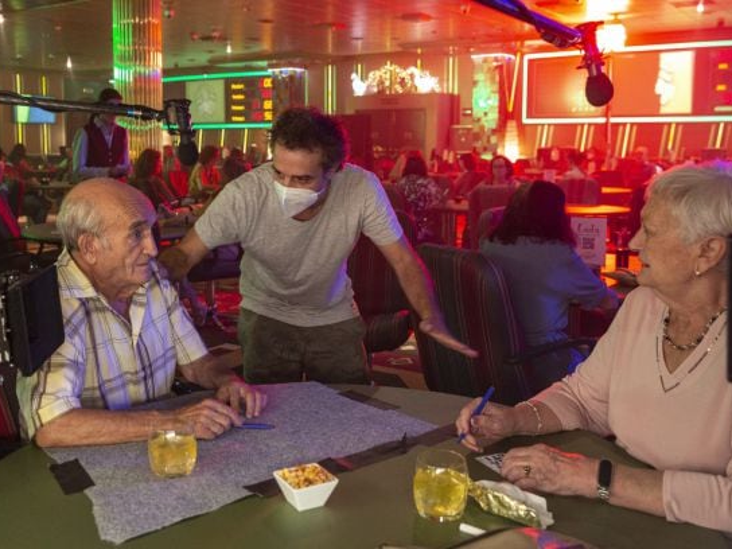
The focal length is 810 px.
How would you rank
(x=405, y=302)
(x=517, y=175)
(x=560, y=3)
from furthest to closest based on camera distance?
(x=517, y=175) → (x=560, y=3) → (x=405, y=302)

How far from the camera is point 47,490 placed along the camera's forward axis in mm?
1470

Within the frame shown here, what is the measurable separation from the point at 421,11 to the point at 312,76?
24.1 feet

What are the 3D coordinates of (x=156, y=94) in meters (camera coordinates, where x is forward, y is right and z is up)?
(8.51, -2.21, 1.90)

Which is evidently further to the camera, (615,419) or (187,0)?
(187,0)

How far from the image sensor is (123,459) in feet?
5.30

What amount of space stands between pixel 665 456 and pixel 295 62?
1763cm

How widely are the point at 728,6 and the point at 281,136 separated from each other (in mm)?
11113

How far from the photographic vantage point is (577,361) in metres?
3.36

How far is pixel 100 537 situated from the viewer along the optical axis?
1281 mm

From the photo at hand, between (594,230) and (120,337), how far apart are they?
3.06 meters

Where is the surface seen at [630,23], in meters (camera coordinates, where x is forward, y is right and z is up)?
(13.58, 4.41, 4.18)

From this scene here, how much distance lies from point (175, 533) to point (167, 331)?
0.94 meters

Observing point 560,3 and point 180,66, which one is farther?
point 180,66

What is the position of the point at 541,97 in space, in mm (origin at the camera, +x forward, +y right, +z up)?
(16280, 3516, 3544)

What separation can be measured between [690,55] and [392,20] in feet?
18.0

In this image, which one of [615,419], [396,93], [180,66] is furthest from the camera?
[180,66]

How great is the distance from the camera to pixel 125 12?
27.1 feet

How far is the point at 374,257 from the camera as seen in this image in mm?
4298

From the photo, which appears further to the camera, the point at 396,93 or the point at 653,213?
the point at 396,93

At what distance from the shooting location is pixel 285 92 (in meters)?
19.0

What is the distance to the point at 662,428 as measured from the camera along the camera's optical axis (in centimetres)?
164

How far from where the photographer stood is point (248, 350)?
2.90 m
